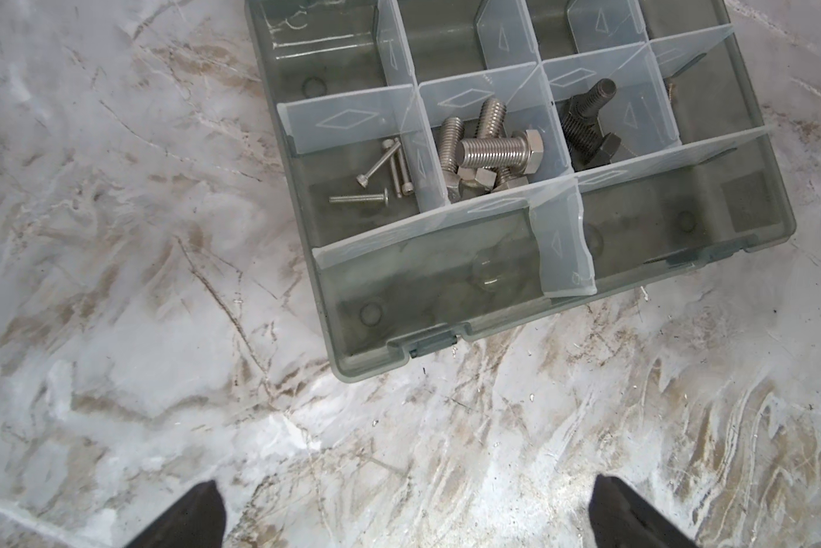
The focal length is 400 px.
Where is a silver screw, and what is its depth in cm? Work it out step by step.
Position in the image: (364, 178)
Endpoints: (359, 184), (400, 142)
Apparent size = √((400 − 359)² + (184 − 142)²) = 59 px
True size ≈ 3.5 cm
Distance from the camera = focal length × true size ÷ apparent size = 400 × 3.5 ÷ 59 = 23.7 cm
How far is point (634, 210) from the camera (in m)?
0.286
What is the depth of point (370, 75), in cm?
26.2
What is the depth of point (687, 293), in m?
0.287
